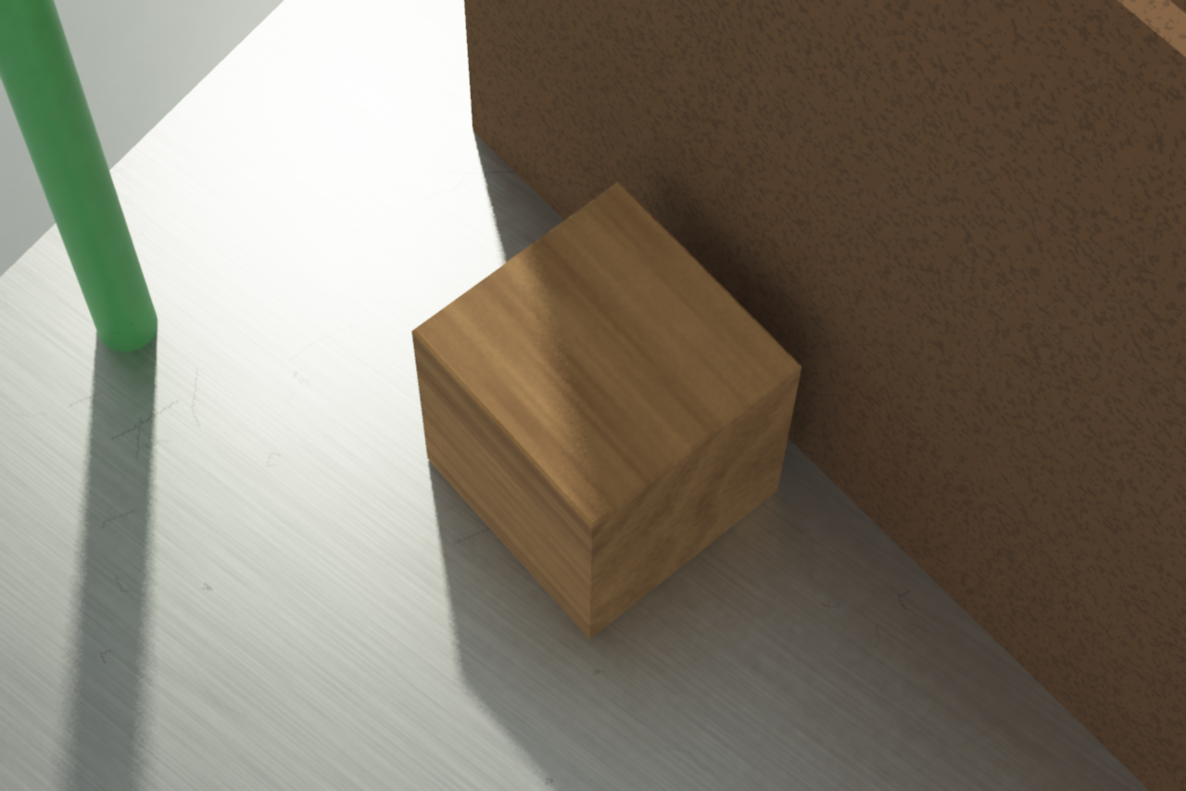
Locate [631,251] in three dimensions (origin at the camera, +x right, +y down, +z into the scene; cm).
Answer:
(0.6, -2.4, 39.3)

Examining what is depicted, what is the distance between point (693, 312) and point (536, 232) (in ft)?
0.237

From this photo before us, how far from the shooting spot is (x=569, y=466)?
37.5 cm

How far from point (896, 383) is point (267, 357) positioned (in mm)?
124

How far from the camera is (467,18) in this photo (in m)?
0.428

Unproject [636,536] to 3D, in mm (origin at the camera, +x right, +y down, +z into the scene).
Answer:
(7, 23, 390)

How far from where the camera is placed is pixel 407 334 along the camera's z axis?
0.442m

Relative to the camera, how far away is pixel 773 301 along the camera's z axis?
40.0 centimetres

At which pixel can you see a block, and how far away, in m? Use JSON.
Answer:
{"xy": [604, 407], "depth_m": 0.380}

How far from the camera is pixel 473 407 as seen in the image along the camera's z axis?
0.384 m

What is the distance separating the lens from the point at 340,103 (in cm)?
46.5

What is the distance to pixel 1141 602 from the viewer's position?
1.187 feet

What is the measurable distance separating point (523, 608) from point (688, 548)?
31mm

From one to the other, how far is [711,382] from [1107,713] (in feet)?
0.291

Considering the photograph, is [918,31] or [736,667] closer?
[918,31]

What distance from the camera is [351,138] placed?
1.514 ft

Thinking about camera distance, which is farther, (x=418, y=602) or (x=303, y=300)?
(x=303, y=300)

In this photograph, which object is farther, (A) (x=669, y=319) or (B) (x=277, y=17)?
(B) (x=277, y=17)
